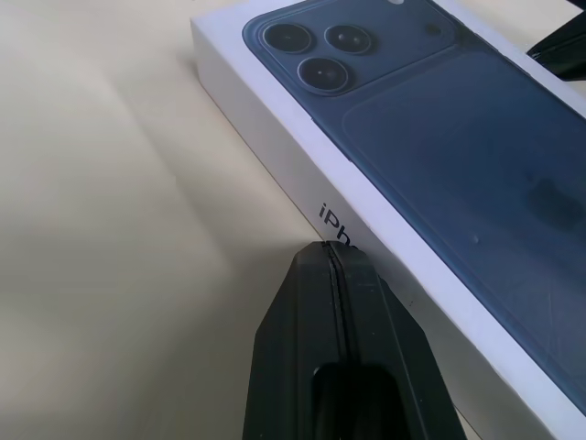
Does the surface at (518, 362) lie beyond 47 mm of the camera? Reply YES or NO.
YES.
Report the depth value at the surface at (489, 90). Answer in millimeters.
Approximately 108 mm.
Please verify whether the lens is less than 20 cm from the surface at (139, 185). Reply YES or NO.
YES.
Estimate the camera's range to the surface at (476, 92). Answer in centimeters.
Approximately 10.7 cm.
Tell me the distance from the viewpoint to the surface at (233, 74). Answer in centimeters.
Approximately 10.0 cm.
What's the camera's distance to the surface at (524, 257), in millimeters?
Approximately 82 mm.
